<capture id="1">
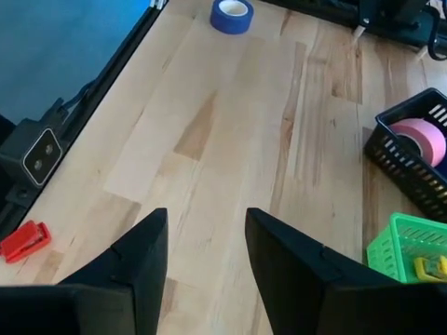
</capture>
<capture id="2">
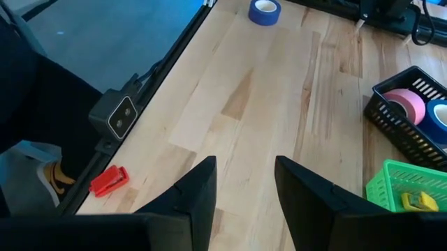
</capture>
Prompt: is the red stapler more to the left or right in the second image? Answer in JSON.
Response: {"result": "left"}

